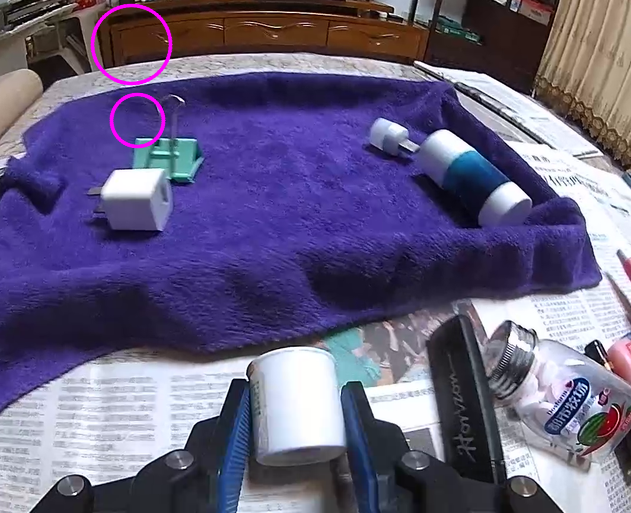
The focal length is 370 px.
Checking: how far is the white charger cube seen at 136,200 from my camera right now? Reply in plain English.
The depth is 0.162 m.
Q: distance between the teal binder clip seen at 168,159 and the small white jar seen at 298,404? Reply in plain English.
About 0.172 m.
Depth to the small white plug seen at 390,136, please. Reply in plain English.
Its depth is about 0.247 m.
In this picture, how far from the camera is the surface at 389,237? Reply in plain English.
About 0.143 m from the camera.
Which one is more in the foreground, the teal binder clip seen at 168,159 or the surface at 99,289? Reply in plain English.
Looks like the surface at 99,289.
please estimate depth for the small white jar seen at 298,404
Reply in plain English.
It's 0.097 m away.
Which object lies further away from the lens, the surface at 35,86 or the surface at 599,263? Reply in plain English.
Looks like the surface at 35,86.
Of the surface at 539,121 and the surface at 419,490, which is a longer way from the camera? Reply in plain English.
I'd go with the surface at 539,121.
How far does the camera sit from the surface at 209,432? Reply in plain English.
The depth is 0.082 m.
